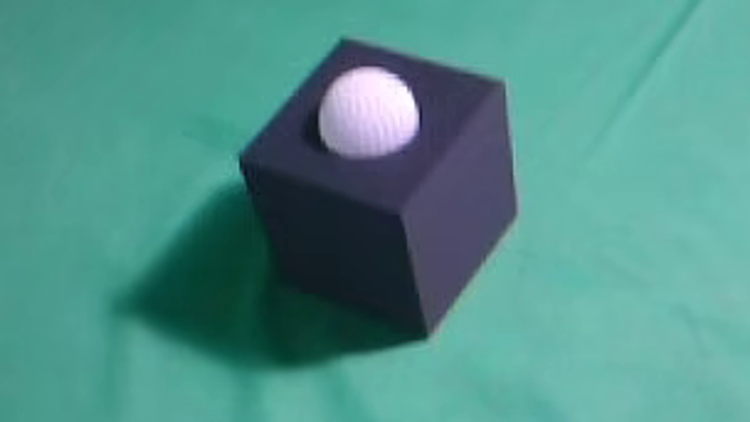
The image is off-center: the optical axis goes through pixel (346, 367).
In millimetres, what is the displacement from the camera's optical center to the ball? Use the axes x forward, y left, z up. (462, -8, 97)
